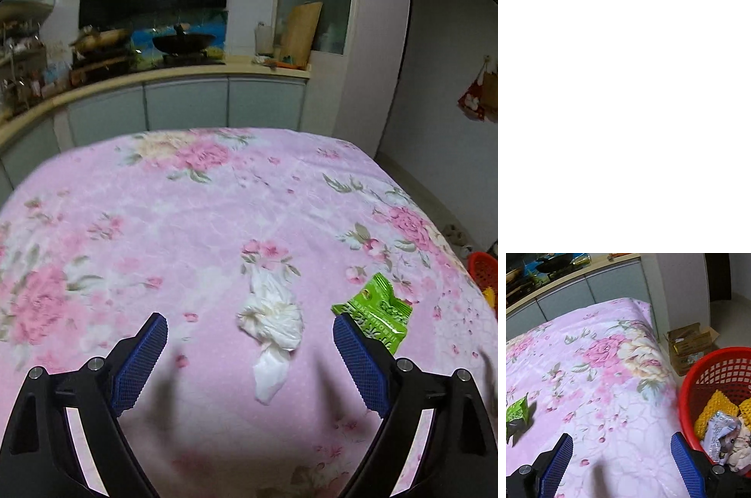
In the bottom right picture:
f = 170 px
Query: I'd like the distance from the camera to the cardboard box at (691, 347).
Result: 0.990 metres.
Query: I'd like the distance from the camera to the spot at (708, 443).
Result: 0.173 metres.
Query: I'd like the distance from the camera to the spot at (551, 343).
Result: 0.354 metres.
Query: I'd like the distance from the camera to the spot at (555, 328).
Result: 0.413 metres.
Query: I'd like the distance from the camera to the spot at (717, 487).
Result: 0.056 metres.
